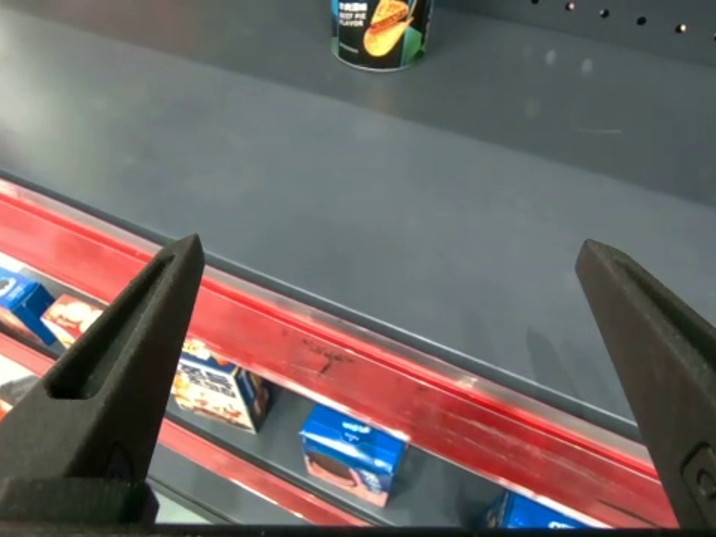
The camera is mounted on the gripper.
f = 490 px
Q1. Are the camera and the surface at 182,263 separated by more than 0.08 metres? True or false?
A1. True

